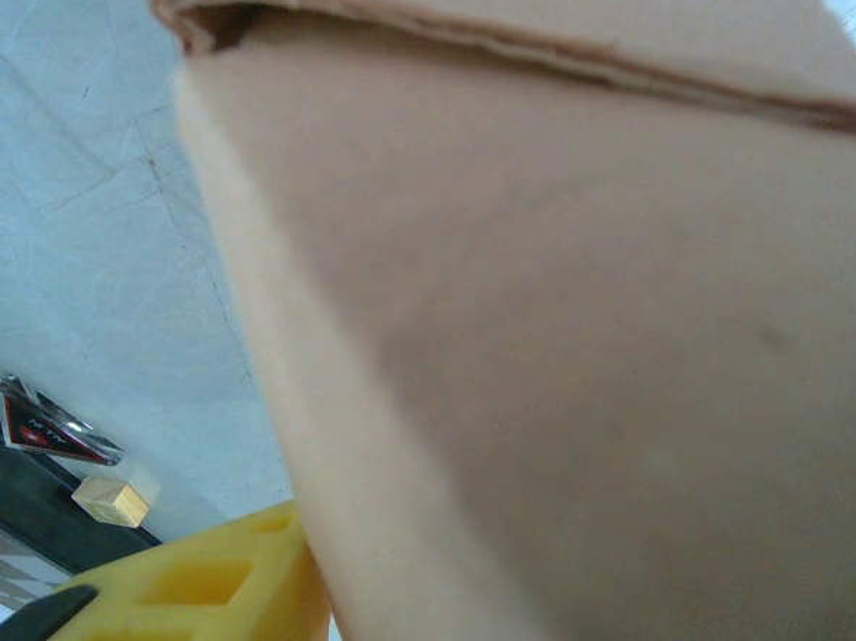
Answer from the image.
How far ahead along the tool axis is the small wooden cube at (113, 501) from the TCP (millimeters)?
177 mm.
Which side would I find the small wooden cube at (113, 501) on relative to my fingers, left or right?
Left.
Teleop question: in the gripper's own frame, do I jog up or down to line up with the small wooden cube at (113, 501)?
Down.
